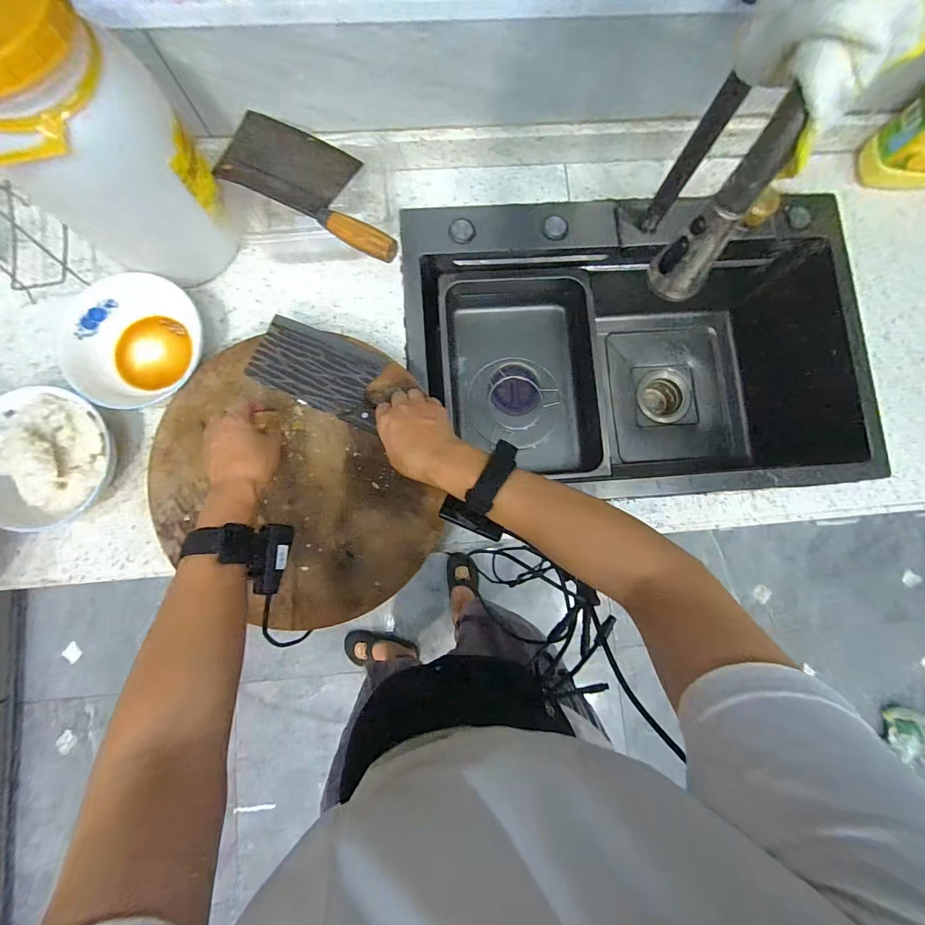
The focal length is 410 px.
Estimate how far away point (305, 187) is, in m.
0.49
